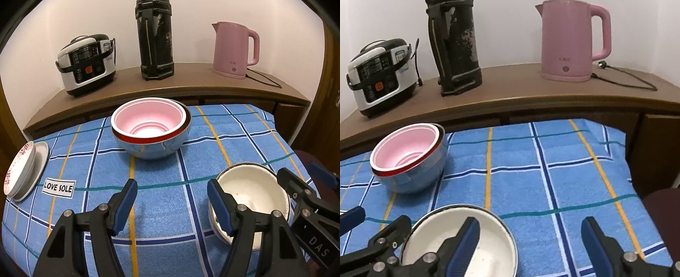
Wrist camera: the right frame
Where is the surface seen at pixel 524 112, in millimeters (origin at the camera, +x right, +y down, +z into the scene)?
(30, -54, 395)

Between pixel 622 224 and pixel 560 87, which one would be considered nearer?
pixel 622 224

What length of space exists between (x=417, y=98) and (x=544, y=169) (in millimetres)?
424

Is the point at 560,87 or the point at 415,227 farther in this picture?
the point at 560,87

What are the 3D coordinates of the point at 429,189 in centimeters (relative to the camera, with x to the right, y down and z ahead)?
(-11.9, 6.9, 24.9)

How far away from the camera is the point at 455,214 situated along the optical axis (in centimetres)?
15.9

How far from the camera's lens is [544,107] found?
0.388 metres

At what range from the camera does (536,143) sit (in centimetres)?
30.9

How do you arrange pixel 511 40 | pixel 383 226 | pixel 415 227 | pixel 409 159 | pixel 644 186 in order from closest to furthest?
pixel 415 227
pixel 383 226
pixel 409 159
pixel 644 186
pixel 511 40

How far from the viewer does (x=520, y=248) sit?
6.38 inches

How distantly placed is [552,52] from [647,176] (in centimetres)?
48.6

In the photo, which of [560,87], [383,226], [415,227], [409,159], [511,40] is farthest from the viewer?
[511,40]

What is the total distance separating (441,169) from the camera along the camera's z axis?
24.8 centimetres

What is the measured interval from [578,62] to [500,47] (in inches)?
14.04

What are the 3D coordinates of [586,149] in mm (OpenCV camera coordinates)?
(121, 15, 280)

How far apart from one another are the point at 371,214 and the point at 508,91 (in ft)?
1.194

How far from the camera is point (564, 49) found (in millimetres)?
420

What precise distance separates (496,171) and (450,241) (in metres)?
0.179

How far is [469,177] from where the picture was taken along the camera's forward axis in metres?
0.258

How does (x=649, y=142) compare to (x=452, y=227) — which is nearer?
(x=452, y=227)

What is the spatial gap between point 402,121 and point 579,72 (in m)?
0.442

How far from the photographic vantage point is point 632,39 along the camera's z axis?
0.612 m

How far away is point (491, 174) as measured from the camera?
0.844ft
